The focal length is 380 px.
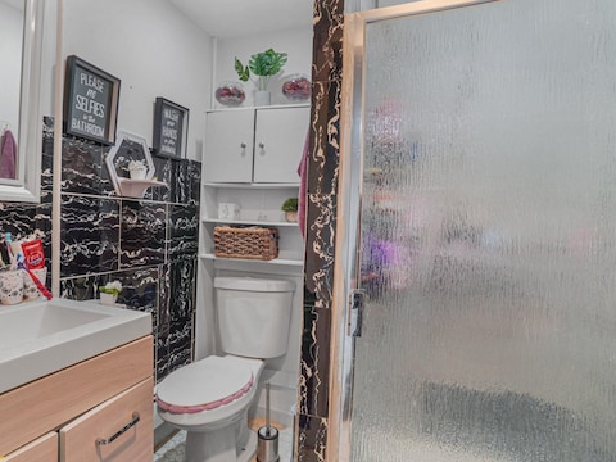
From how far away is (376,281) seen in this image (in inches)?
43.8

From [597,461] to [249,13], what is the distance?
7.81 feet

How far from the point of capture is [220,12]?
6.93 feet

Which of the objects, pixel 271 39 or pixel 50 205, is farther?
pixel 271 39

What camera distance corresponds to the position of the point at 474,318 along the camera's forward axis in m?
1.05

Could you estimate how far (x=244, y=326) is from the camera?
2.16 metres

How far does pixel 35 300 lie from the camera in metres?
1.21

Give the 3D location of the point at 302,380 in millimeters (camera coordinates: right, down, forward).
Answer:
(-23, 483, 1222)

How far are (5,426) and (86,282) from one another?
0.86m

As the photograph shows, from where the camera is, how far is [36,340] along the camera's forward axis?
0.84m

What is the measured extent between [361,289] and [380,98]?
0.55 metres

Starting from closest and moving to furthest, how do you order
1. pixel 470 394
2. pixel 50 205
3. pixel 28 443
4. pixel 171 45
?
pixel 28 443 → pixel 470 394 → pixel 50 205 → pixel 171 45

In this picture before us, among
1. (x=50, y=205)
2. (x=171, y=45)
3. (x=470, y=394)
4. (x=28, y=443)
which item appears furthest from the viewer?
(x=171, y=45)

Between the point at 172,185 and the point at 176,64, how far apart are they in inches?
26.9

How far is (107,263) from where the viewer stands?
1.60 metres

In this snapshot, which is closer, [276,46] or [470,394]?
[470,394]

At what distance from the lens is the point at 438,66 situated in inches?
42.0

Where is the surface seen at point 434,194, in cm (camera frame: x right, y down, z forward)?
(34, -10, 107)

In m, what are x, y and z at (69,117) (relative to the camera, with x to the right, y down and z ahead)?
(-0.93, -0.44, 1.37)

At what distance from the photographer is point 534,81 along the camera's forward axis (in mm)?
1004

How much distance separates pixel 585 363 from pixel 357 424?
597mm

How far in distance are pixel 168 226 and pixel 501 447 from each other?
5.65 feet
